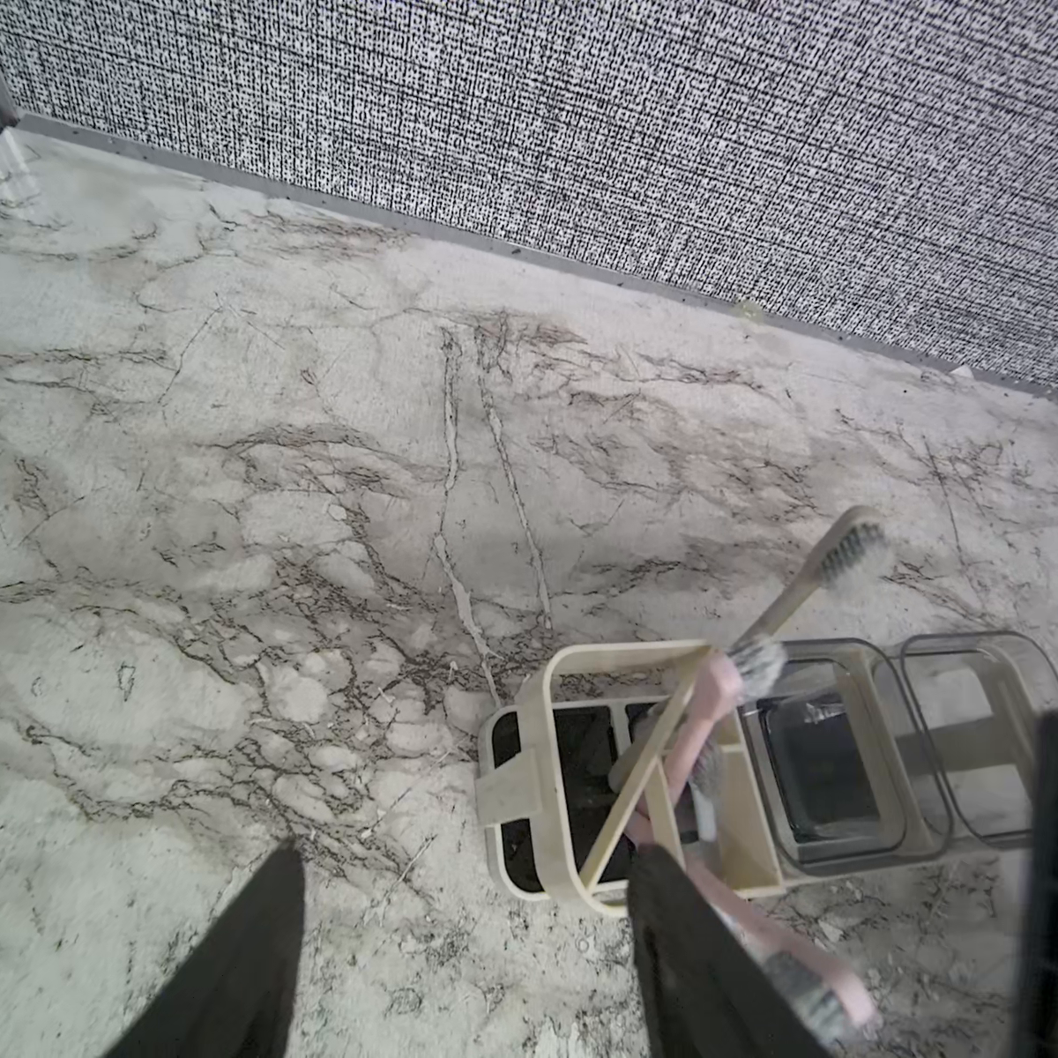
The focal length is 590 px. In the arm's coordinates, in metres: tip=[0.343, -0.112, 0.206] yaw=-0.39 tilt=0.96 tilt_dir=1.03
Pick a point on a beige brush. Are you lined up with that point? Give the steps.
Beige brush: pixel (847, 555)
Going straight down, the gripper lands at: (370, 869)
Gap right in the picture ≈ 0.104 m
Gap up in the picture ≈ 0.066 m
Picture right, in the arm's axes = (cos(yaw), sin(yaw)) = (cos(-0.39), sin(-0.39)) = (0.925, -0.380)
Picture up, in the arm's axes = (-sin(yaw), cos(yaw)) = (0.380, 0.925)
Move = gap right × picture right + gap up × picture up = 0.104 × (0.925, -0.380) + 0.066 × (0.380, 0.925) = (0.121, 0.022) m
Target = tip + move = (0.343, -0.112) + (0.121, 0.022) = (0.464, -0.090) m
Length of the move = √(0.121² + 0.022²) = 0.123 m
Lined up (within 0.02 m)? 0.123 ≥ 0.02, so no
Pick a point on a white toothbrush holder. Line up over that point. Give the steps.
White toothbrush holder: pixel (514, 789)
Going straight down, the gripper lands at: (370, 869)
Gap right in the picture ≈ 0.047 m
Gap up in the picture ≈ 0.025 m
Picture right, in the arm's axes = (cos(yaw), sin(yaw)) = (cos(-0.39), sin(-0.39)) = (0.925, -0.380)
Picture up, in the arm's axes = (-sin(yaw), cos(yaw)) = (0.380, 0.925)
Move = gap right × picture right + gap up × picture up = 0.047 × (0.925, -0.380) + 0.025 × (0.380, 0.925) = (0.053, 0.005) m
Target = tip + move = (0.343, -0.112) + (0.053, 0.005) = (0.396, -0.107) m
Length of the move = √(0.053² + 0.005²) = 0.053 m
Lined up to begin with (within 0.02 m)? 0.053 ≥ 0.02, so no
